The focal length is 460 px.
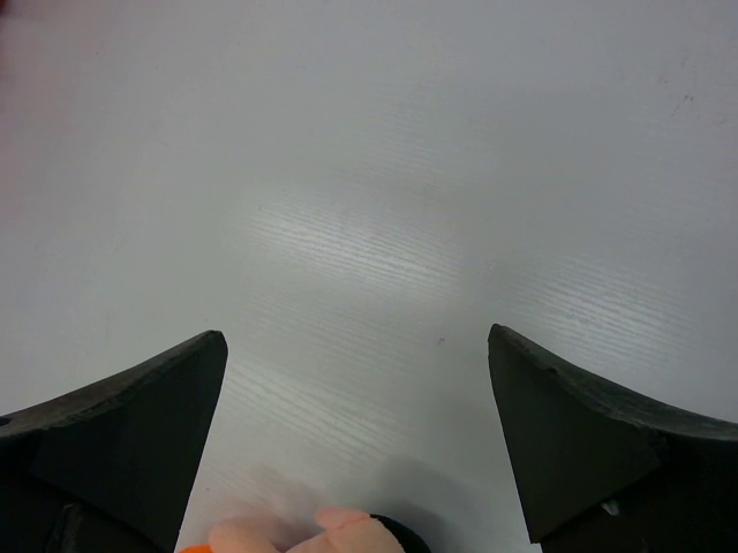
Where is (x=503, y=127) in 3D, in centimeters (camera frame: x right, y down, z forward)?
(8.3, -9.7, 28.7)

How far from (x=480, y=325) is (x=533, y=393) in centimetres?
17.3

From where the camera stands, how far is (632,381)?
0.248 m

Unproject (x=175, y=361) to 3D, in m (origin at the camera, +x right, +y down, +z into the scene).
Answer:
(-0.049, 0.020, 0.113)

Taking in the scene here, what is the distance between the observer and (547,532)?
10.1 centimetres

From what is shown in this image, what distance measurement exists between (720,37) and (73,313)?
504 millimetres

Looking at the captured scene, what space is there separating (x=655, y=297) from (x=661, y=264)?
1.9 centimetres

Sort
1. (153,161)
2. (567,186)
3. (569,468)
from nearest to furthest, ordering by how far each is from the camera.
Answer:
(569,468), (567,186), (153,161)

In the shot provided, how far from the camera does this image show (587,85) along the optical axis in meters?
0.273

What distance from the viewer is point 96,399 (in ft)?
0.291

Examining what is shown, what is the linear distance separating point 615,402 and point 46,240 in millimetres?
481

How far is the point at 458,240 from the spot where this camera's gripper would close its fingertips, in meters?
0.158

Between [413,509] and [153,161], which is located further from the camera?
[153,161]

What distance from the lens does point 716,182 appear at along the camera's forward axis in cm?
24.5

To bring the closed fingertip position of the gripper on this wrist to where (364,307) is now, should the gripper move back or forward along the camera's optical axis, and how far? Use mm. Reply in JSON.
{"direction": "forward", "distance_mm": 155}

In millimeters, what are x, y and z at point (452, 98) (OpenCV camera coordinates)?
(54, -120, 300)

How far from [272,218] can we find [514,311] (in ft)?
0.599

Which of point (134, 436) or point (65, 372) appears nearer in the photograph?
point (134, 436)

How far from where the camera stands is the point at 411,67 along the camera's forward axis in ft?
1.026

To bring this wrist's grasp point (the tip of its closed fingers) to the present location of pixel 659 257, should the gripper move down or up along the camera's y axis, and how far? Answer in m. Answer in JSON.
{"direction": "up", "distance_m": 0.032}

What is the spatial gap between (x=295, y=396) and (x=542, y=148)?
22.8 cm

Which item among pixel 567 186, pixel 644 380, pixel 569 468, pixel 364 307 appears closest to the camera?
pixel 569 468

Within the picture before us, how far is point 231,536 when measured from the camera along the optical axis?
260mm

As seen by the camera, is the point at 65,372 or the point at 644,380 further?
the point at 65,372

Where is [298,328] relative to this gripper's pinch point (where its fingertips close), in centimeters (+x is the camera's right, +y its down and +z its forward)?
(-4.6, 1.5, 17.0)

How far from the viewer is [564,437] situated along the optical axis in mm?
91

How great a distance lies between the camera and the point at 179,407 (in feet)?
0.371
